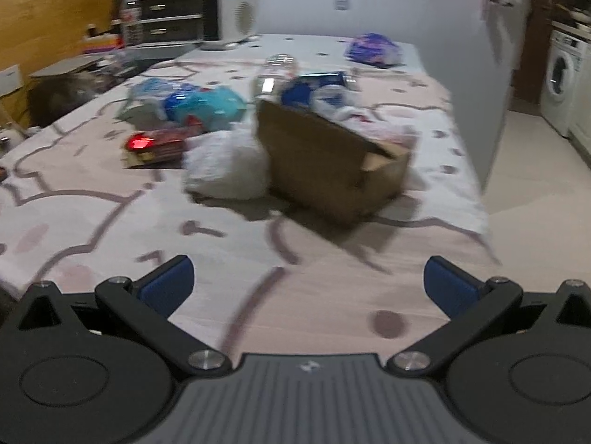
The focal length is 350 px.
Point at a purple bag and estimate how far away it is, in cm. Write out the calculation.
Pixel: (373, 49)
Endpoints: (349, 44), (402, 56)
Size in pixels = √((402 − 349)² + (56 − 44)²) = 54 px
Real size ≈ 13.8 cm
Distance = focal length × real size ÷ size in pixels = 350 × 13.8 ÷ 54 = 89.4 cm
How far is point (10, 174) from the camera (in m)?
0.372
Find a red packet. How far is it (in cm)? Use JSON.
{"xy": [156, 145], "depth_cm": 38.8}
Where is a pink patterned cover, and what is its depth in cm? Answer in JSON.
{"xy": [90, 211], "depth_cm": 31.6}
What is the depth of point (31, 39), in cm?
88.7
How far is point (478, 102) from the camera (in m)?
1.219
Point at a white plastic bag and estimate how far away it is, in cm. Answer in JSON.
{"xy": [228, 166], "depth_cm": 32.7}
